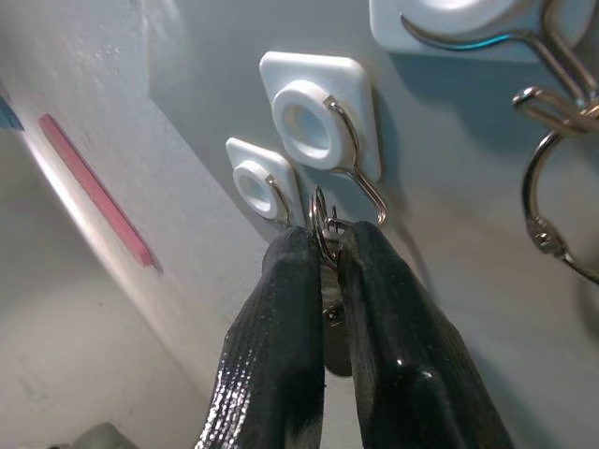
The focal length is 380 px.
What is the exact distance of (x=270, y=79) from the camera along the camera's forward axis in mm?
116

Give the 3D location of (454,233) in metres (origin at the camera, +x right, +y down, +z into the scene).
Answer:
(0.041, 0.003, 0.100)

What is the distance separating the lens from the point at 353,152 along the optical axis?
0.105 m

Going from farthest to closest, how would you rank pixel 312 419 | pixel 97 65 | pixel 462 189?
pixel 97 65, pixel 462 189, pixel 312 419

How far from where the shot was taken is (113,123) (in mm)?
321

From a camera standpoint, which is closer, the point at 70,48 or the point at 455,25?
the point at 455,25

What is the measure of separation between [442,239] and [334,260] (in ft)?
0.100

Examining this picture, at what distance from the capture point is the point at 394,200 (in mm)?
111

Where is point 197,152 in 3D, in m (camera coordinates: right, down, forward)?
(-0.056, -0.040, 0.214)

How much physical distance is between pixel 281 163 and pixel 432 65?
0.079 metres

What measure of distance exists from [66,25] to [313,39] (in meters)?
0.263

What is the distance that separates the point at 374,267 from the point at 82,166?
23.22 inches

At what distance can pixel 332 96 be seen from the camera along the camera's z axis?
0.100 meters

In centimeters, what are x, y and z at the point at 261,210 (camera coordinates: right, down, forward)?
(-1.6, -0.6, 17.3)

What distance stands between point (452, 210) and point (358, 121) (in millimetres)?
33

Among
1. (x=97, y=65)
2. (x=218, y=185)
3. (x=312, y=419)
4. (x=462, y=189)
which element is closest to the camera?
(x=312, y=419)

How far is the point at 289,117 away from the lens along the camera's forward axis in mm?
114

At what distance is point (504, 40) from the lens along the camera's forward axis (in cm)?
6.1

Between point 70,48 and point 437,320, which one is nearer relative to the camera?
point 437,320

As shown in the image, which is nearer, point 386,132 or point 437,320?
point 437,320

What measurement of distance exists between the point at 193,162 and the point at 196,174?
0.033 feet

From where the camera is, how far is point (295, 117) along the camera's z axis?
0.375 ft

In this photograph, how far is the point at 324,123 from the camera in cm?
10.0
